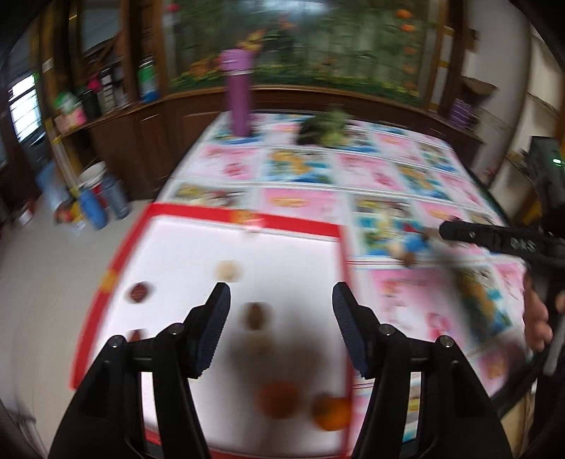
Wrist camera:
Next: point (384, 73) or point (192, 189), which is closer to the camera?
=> point (192, 189)
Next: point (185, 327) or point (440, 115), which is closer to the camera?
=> point (185, 327)
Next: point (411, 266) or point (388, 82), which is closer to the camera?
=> point (411, 266)
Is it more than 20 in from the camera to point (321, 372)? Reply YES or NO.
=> NO
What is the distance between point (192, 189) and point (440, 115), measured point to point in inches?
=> roughly 70.7 in
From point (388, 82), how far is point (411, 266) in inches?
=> roughly 55.8 in
